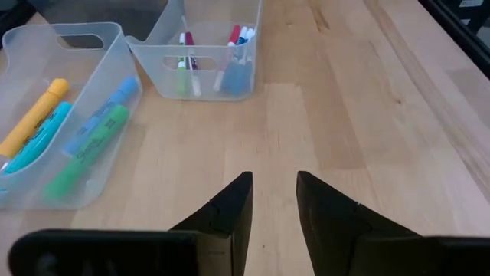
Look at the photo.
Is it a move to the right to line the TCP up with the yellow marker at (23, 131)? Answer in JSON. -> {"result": false}
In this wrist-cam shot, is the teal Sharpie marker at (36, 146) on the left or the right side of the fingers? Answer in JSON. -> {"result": "left"}
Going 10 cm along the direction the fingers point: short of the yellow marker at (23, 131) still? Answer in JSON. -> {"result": true}
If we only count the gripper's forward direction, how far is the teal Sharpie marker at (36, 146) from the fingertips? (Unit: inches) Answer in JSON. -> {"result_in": 5.9}
